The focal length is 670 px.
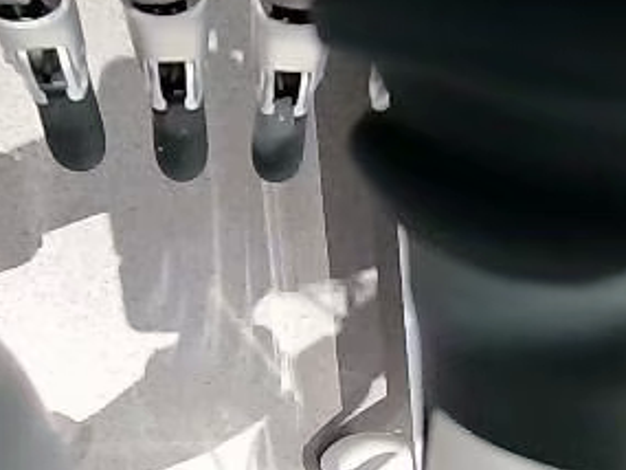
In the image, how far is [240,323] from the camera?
2.500ft

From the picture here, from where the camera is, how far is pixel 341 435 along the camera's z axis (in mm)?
826

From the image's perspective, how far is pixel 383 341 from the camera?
86.1 cm

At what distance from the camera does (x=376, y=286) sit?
33.71 inches

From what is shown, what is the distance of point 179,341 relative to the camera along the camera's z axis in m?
0.723

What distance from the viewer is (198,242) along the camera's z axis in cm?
74.0

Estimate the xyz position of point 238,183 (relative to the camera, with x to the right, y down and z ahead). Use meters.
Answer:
(-0.085, -0.057, 0.767)

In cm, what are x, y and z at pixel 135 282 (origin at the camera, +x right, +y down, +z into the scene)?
(-19.1, 4.8, 70.0)

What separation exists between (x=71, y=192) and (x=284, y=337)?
29.5 cm

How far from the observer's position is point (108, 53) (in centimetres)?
70.1

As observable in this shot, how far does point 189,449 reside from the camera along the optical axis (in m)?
0.725

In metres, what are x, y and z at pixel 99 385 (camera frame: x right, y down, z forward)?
(-0.227, 0.158, 0.675)

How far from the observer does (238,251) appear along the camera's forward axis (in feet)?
2.504
